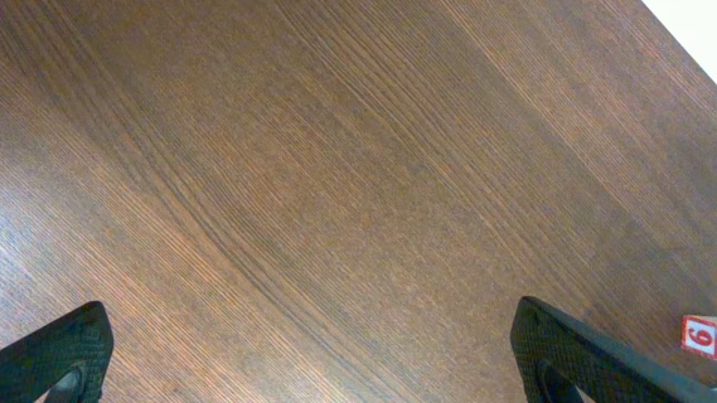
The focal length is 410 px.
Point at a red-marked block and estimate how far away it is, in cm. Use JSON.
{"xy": [698, 334], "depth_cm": 34.7}
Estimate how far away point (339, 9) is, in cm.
33.1
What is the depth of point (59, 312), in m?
0.30
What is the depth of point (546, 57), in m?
0.35
